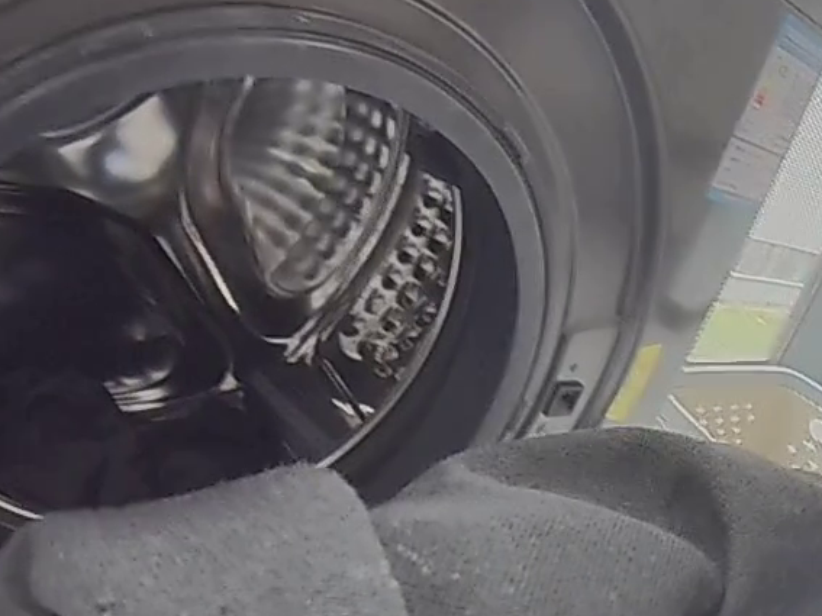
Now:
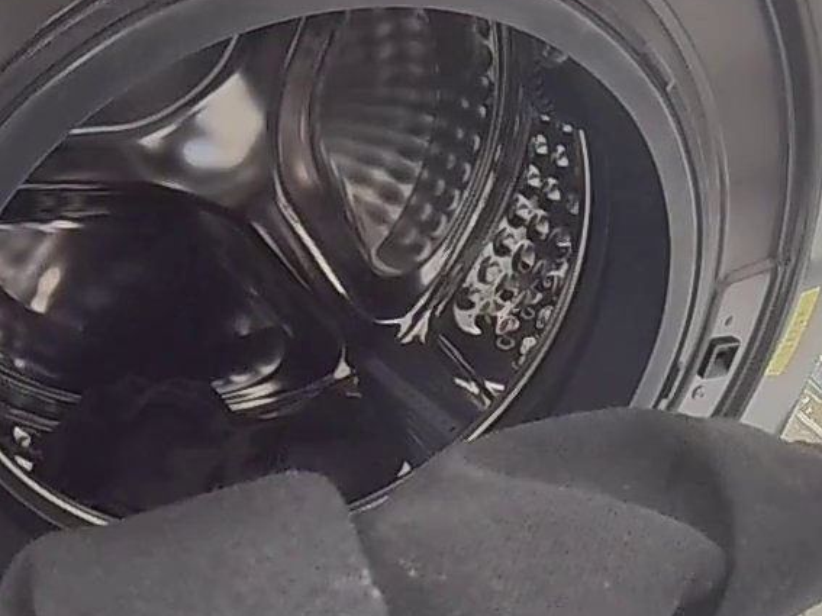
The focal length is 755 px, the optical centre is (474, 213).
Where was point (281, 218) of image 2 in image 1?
[184, 234]
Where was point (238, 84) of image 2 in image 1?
[155, 105]
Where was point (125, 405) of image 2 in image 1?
[20, 395]
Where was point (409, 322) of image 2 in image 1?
[296, 343]
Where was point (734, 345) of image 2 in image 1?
[578, 389]
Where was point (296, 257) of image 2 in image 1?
[194, 272]
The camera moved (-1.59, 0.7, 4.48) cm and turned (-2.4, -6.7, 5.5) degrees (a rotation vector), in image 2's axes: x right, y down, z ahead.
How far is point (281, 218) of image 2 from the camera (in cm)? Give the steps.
Same point in image 1: (184, 234)
Lens distortion: too large to triangulate
Estimated depth ≈ 54.5 cm
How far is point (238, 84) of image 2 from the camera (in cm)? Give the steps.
Same point in image 1: (155, 105)
Lens distortion: too large to triangulate
Estimated depth ≈ 48.0 cm
